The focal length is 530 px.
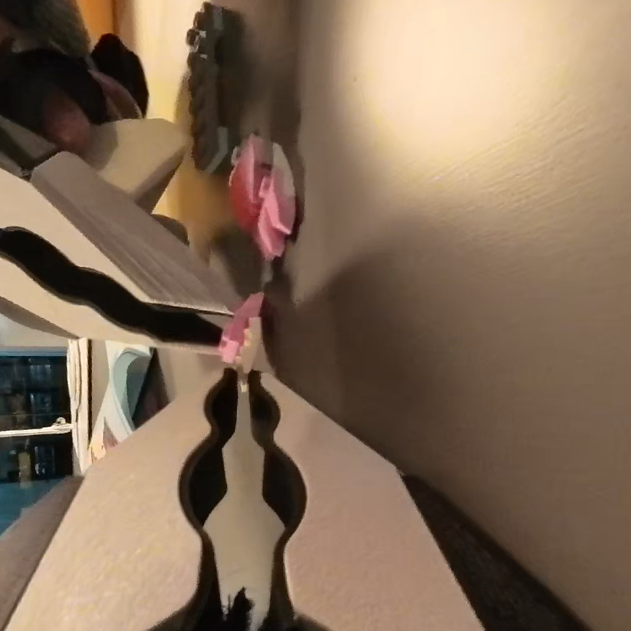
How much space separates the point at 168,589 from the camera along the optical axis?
0.065m

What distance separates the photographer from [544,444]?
3.11 inches

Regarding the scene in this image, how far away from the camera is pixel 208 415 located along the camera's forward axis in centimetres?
10.9

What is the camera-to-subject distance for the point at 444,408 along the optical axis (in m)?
0.096

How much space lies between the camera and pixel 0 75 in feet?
0.538

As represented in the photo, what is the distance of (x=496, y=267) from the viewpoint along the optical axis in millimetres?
91

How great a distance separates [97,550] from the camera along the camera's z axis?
0.070 meters

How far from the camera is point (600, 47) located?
0.267ft
